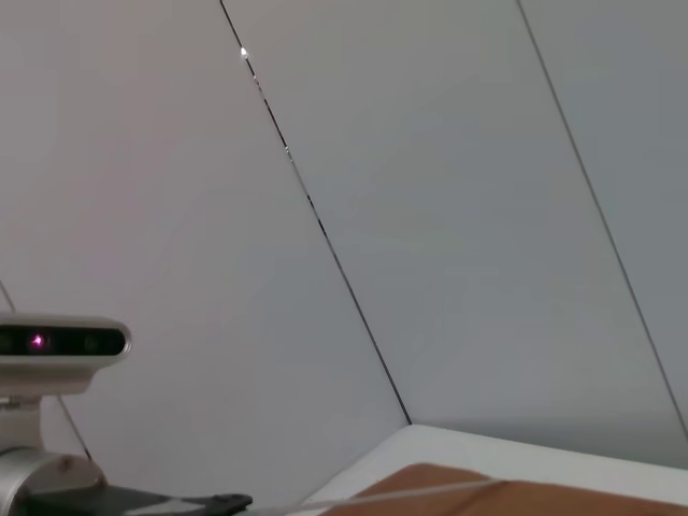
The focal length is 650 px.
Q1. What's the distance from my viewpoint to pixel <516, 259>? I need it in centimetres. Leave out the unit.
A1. 75.7

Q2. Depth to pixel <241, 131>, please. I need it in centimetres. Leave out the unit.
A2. 92.9

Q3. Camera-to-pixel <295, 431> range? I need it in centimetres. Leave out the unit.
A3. 95.5

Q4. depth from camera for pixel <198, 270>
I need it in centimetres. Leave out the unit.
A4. 90.8

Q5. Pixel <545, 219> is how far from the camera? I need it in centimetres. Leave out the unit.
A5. 71.3

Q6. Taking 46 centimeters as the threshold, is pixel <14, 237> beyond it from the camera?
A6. Yes.

